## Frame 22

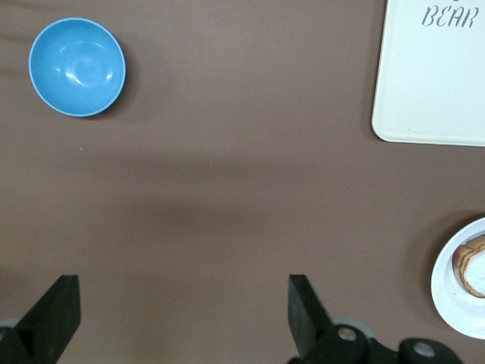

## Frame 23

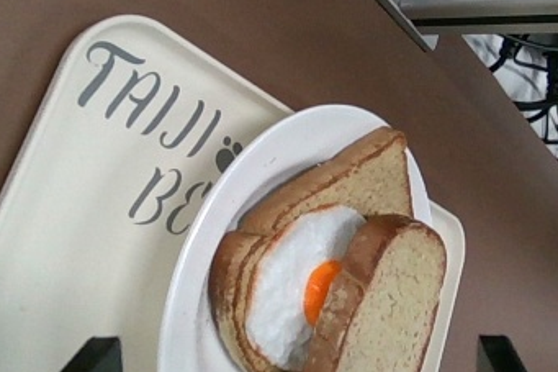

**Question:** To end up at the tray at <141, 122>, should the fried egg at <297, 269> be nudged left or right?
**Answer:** left

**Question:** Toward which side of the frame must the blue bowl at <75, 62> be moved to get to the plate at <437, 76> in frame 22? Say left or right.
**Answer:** right

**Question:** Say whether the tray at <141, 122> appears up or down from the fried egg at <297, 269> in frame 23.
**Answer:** up

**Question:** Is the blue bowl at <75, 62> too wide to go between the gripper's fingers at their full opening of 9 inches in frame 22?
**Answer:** No.

